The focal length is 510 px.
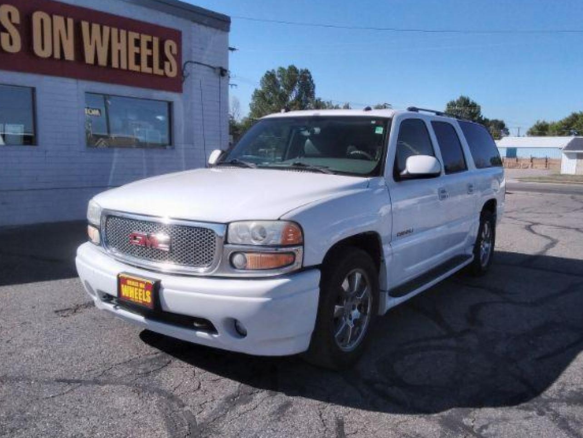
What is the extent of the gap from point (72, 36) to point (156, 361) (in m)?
8.16

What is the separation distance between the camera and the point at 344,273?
3401 millimetres

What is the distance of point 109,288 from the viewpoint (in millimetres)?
3506

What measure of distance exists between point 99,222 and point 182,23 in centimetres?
927

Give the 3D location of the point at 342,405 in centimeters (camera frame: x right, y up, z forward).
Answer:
(32, -116, 319)

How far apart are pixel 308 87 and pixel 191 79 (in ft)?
192

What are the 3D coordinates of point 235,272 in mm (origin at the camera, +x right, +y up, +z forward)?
(-336, -316, 3079)

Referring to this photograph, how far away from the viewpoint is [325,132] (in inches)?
182

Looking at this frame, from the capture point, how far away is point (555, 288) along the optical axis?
598 cm

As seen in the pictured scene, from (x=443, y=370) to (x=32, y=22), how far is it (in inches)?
363

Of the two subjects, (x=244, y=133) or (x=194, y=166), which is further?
(x=194, y=166)

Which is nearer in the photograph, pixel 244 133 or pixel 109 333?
pixel 109 333

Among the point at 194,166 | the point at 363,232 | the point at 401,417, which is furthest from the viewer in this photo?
the point at 194,166

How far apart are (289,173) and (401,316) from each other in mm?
1836

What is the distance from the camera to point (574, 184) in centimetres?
3331

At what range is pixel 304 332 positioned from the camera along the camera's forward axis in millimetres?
3156

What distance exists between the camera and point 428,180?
4630 mm

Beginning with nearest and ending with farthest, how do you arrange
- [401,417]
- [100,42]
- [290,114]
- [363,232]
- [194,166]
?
[401,417]
[363,232]
[290,114]
[100,42]
[194,166]

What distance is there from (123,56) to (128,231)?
324 inches

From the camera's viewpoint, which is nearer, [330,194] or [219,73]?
[330,194]

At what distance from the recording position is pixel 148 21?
11144mm

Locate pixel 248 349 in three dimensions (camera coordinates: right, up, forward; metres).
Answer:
(-0.26, -0.78, 3.10)

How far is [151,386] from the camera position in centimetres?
340
